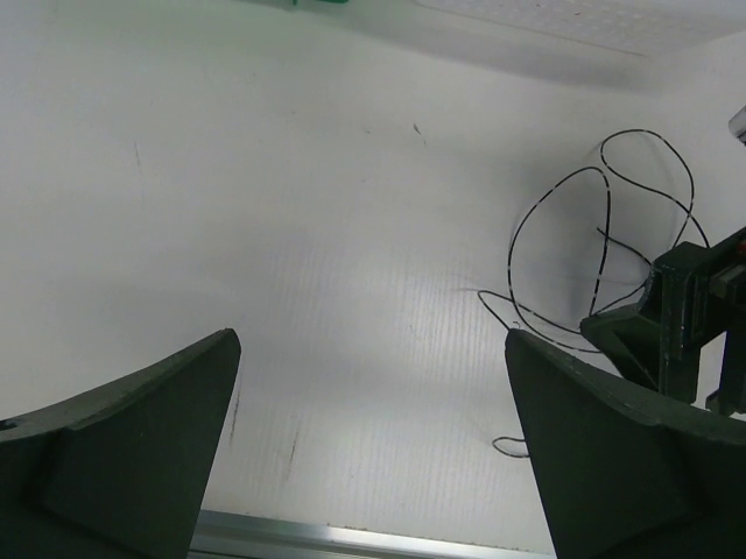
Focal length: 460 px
Query: how far is the white perforated basket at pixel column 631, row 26 off the gripper centerline, left or right? Roughly is fine.
Result: Right by 18 cm.
Query: Find the depth of the white perforated basket. Roughly is fine.
Result: ~29 cm.
